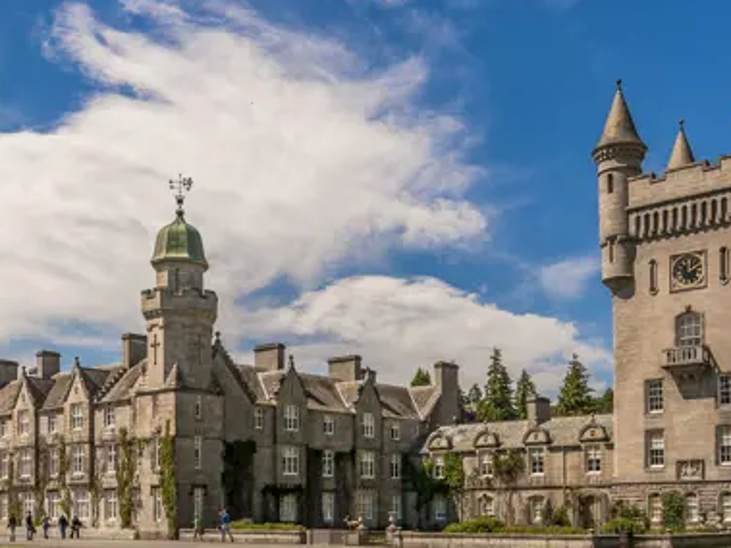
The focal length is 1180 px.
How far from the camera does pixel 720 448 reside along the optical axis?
65263 millimetres

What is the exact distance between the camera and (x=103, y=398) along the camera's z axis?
254ft

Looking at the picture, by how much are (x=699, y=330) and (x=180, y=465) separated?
31295 millimetres

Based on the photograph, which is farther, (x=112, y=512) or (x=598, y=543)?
(x=112, y=512)

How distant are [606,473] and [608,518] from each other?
2.97m

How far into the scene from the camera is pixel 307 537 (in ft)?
182

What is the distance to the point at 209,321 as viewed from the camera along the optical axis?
72.9 metres

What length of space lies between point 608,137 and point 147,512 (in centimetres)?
3587

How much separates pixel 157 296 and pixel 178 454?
9.63 meters

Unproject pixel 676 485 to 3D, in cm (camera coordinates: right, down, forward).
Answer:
(1740, 1184, 6644)

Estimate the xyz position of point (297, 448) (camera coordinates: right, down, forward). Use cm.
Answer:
(-457, 1181, 7970)

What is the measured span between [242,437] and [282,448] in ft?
13.4

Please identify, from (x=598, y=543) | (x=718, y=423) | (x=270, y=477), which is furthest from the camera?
(x=270, y=477)

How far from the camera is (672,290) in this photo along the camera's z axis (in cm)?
6829

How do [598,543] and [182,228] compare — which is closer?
[598,543]

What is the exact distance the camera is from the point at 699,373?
66.1 metres

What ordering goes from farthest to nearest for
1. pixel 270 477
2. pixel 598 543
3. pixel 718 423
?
pixel 270 477, pixel 718 423, pixel 598 543

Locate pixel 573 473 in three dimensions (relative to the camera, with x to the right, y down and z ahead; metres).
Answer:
(13.34, 12.80, 75.85)

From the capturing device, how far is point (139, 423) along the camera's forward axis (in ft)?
239

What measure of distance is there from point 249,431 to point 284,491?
209 inches

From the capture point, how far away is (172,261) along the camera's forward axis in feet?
239

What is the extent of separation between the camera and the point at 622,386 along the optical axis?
70159 millimetres

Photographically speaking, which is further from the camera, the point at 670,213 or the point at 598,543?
the point at 670,213
